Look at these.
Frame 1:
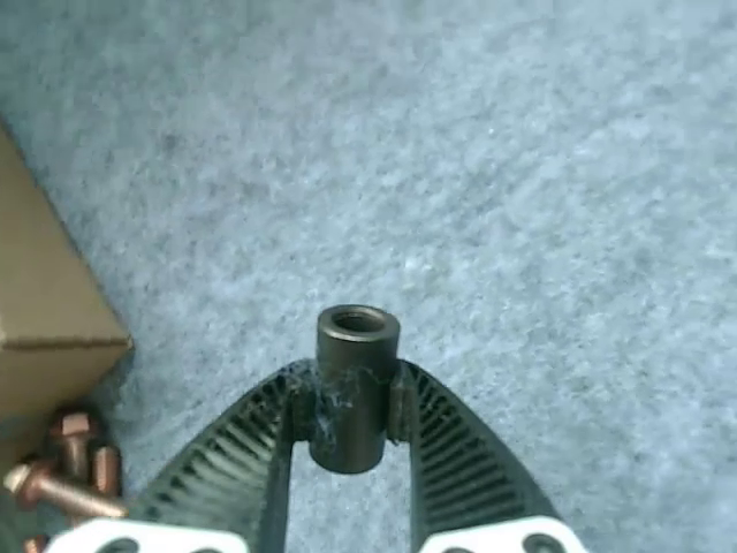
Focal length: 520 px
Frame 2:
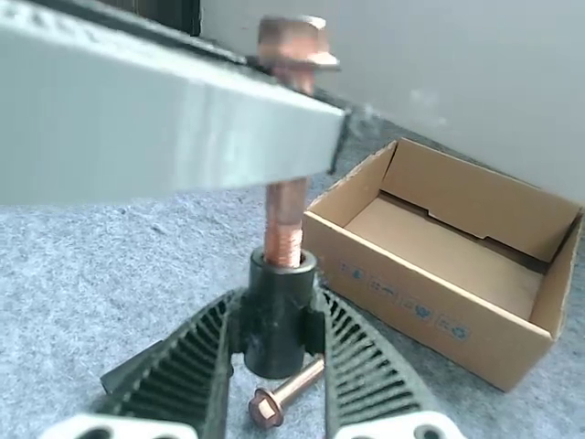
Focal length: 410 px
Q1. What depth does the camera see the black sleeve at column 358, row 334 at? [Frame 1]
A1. approx. 4 in

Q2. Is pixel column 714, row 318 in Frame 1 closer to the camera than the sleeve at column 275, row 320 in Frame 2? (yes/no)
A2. no

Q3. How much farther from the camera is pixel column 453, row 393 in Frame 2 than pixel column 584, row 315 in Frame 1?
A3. 3 in

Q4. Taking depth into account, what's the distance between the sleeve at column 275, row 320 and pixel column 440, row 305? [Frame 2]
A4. approx. 6 in

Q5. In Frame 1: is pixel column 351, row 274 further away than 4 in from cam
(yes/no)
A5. yes

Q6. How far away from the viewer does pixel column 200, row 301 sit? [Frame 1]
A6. approx. 7 in

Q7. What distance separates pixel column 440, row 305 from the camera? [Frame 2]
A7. approx. 9 in

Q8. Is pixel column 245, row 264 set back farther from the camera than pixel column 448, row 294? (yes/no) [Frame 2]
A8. yes

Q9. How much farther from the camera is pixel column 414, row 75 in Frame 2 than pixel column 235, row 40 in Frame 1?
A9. 11 in

